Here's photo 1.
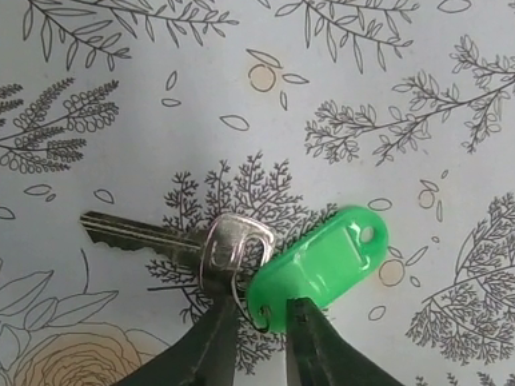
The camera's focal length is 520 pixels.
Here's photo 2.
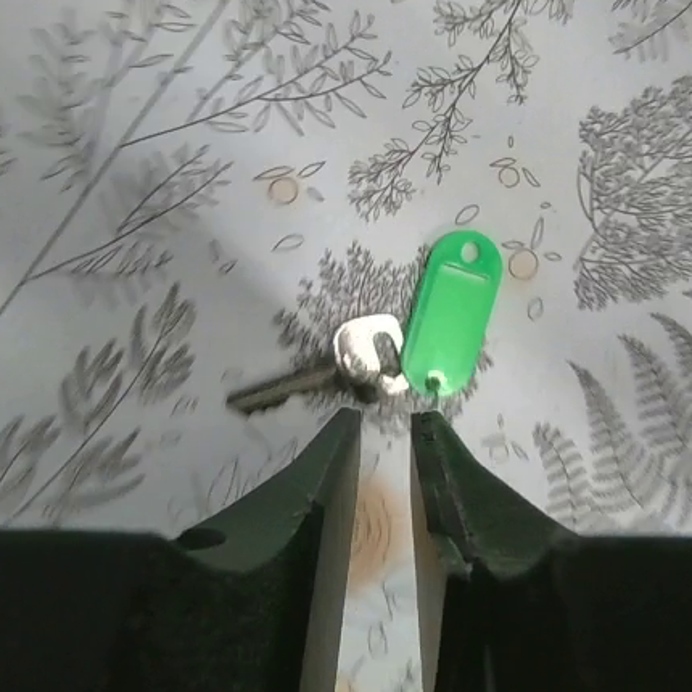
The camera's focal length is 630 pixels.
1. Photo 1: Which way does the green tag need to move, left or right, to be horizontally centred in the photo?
left
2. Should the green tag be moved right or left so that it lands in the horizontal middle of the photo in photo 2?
left
